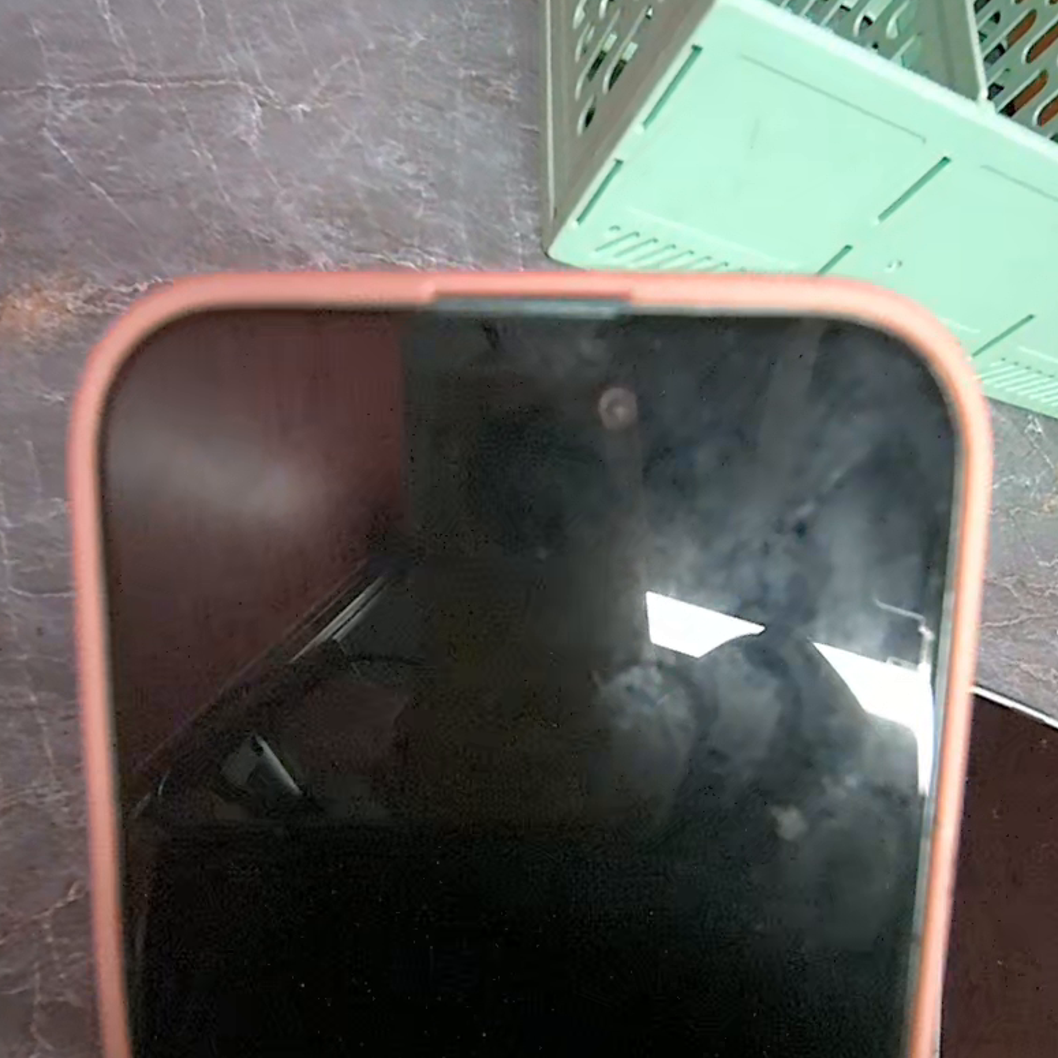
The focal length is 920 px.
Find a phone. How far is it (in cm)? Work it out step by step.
Location: (537, 553)
Opposite edges: (93, 884), (950, 884)
Size in pixels = 950 − 93 = 857 px
Physical size ≈ 7.5 cm
Depth = focal length × physical size ÷ size in pixels = 920 × 7.5 ÷ 857 = 8.1 cm
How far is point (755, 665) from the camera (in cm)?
7.8
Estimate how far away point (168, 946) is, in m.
0.080
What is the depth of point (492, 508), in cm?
7.6
